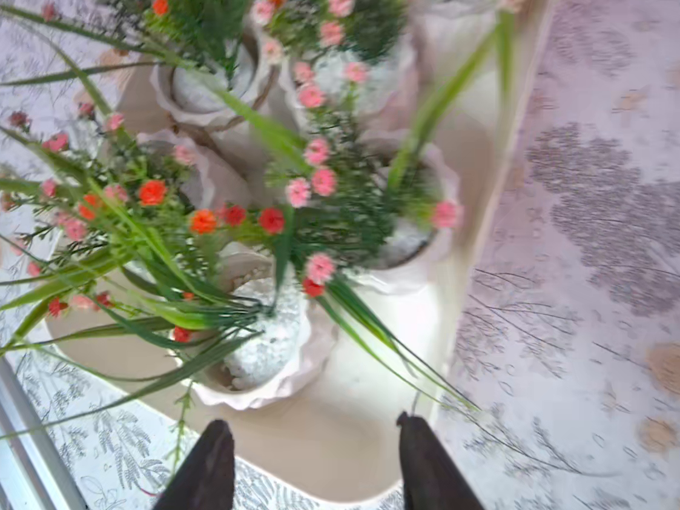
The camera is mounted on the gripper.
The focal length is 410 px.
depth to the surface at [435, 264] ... 218 millimeters
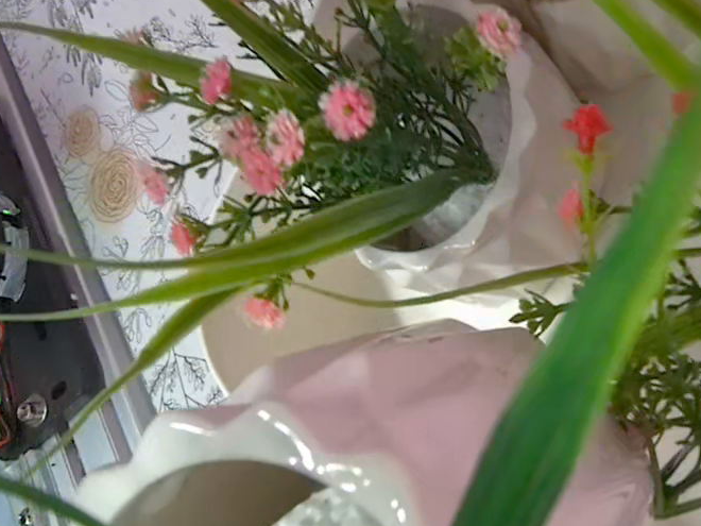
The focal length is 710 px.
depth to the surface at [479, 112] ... 219 millimeters
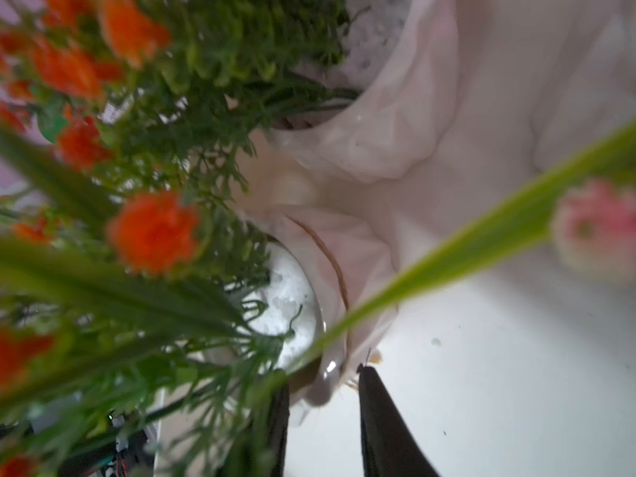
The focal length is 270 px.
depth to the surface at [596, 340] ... 117 millimeters
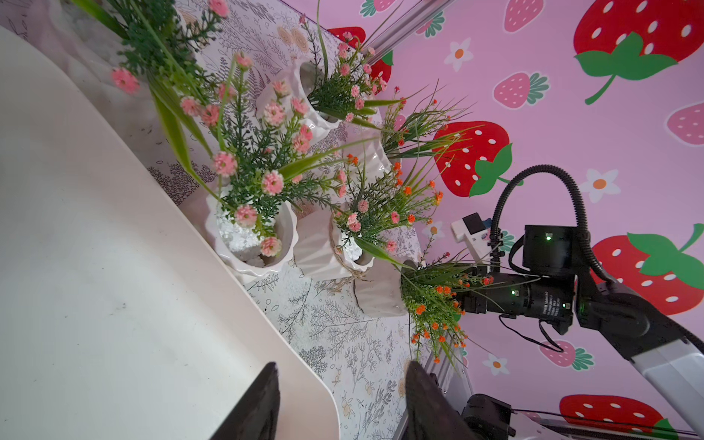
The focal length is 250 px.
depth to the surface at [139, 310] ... 189 millimeters
